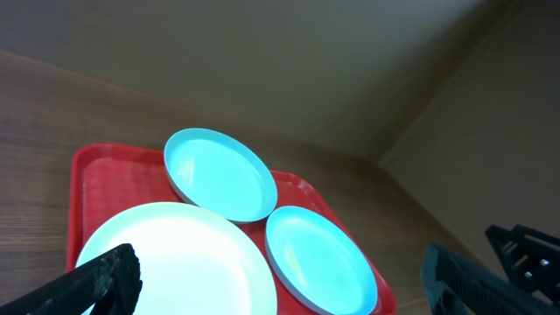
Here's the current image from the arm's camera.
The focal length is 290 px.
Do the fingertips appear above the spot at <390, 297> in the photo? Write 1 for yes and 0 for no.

1.

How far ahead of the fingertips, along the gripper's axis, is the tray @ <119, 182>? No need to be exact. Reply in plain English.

Moving straight along its axis, the tool tip reaches the level of the tray @ <119, 182> after 220 mm.

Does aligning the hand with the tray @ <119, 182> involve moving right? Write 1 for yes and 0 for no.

0

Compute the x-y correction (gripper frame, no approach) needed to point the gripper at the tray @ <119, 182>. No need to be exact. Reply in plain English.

To center the tray @ <119, 182> on the tool axis, the gripper moves 193 mm left and 102 mm down.

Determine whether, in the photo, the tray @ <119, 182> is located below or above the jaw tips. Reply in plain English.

In the photo, the tray @ <119, 182> is above the jaw tips.

